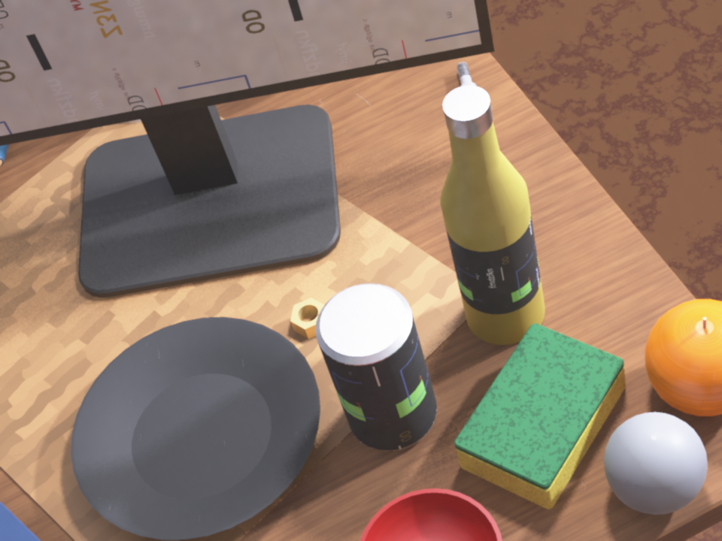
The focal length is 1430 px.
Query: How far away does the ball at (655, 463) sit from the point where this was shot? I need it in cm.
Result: 91.4 cm
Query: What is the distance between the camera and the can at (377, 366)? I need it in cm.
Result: 93.8 cm
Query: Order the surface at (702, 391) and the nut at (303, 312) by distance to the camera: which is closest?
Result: the surface at (702, 391)
